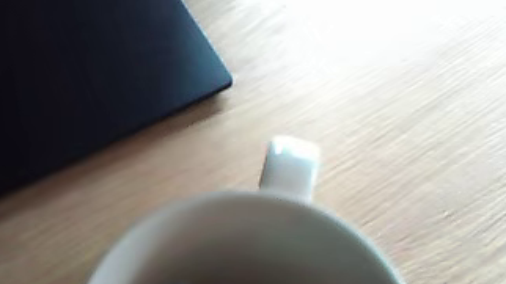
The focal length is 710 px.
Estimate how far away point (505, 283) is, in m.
0.254
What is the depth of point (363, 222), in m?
0.260
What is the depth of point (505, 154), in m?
0.274
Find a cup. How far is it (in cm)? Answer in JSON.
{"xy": [258, 247], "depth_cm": 19.4}
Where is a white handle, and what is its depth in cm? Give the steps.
Position in the image: (289, 171)
Edge pixels: (264, 161), (316, 174)
Size in the image = √((316 − 264)² + (174 − 161)²) = 54 px
Physical size ≈ 1.4 cm
Depth = focal length × physical size ÷ size in the image = 710 × 1.4 ÷ 54 = 18.4 cm
